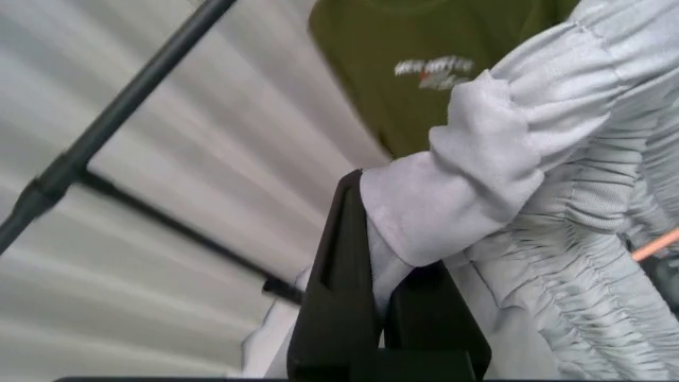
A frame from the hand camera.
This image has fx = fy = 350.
Q: Guess how far point (86, 25) is from the lens.
a) 78.2 cm
b) 39.8 cm
A: a) 78.2 cm
Q: Quick one: depth of point (144, 140)?
a) 328.4 cm
b) 97.6 cm
c) 602.3 cm
d) 179.0 cm
A: b) 97.6 cm
Q: depth from camera for point (240, 102)
a) 15.9 cm
b) 107.6 cm
c) 30.1 cm
d) 56.9 cm
A: b) 107.6 cm
Q: Point (337, 55) — depth?
a) 33.8 cm
b) 63.4 cm
A: b) 63.4 cm
Q: camera to point (515, 36) distance pls
a) 50.8 cm
b) 86.2 cm
A: a) 50.8 cm
Q: Estimate how far from the lens point (331, 106) is.
a) 219.5 cm
b) 126.4 cm
c) 72.7 cm
d) 41.9 cm
A: b) 126.4 cm
Q: Point (402, 137) is how far from the camera?
a) 77.5 cm
b) 117.1 cm
A: a) 77.5 cm
Q: If I drew a straight line from point (515, 36) to point (86, 25), how long would it be?
a) 195.6 cm
b) 423.9 cm
c) 41.7 cm
d) 90.3 cm
A: d) 90.3 cm
